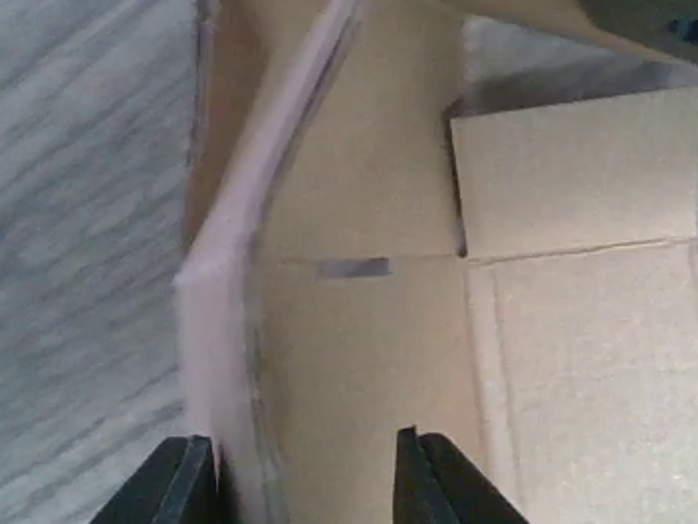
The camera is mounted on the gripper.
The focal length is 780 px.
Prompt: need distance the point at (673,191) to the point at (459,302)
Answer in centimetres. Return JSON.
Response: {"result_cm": 6.0}

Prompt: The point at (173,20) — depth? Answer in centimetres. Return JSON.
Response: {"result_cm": 22.2}

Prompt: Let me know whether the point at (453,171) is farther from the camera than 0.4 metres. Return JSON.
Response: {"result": false}

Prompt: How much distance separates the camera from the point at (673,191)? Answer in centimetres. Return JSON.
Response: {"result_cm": 19.6}

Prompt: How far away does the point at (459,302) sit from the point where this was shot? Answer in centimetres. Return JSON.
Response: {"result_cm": 19.6}

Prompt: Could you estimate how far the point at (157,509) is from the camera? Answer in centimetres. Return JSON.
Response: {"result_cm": 7.4}

